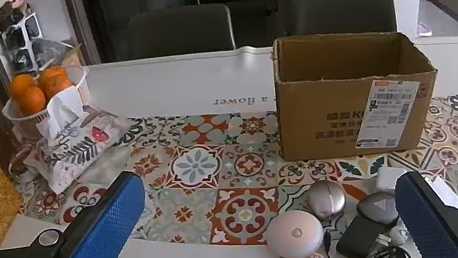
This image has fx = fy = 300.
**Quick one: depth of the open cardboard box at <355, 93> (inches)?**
Estimated at 16.3 inches.

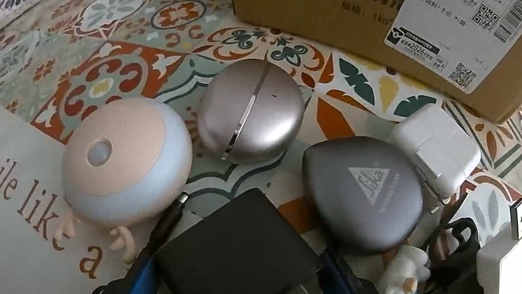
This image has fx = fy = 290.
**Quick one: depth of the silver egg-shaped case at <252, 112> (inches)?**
Estimated at 5.1 inches.

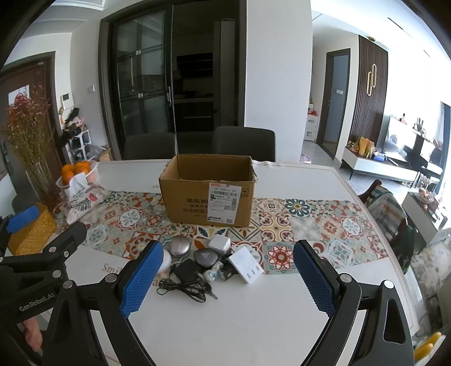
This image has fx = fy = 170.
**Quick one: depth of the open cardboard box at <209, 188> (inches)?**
Estimated at 16.4 inches.

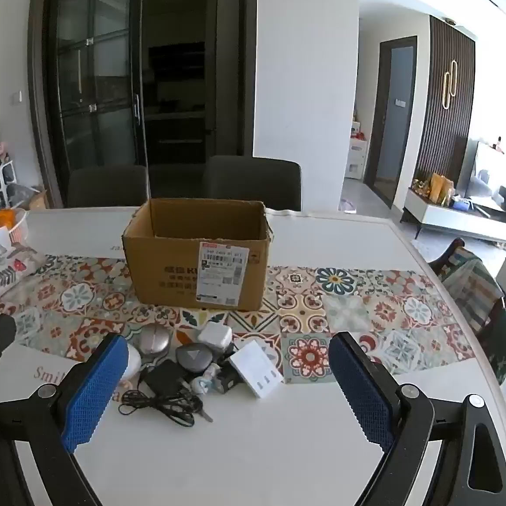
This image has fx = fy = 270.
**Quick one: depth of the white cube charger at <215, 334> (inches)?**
Estimated at 16.5 inches.

